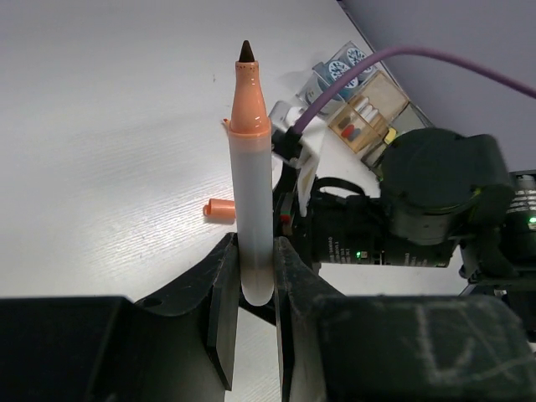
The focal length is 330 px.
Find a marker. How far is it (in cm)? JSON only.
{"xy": [249, 126], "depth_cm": 10.3}
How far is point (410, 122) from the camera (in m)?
0.652
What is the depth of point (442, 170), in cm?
18.4
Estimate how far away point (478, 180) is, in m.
0.176
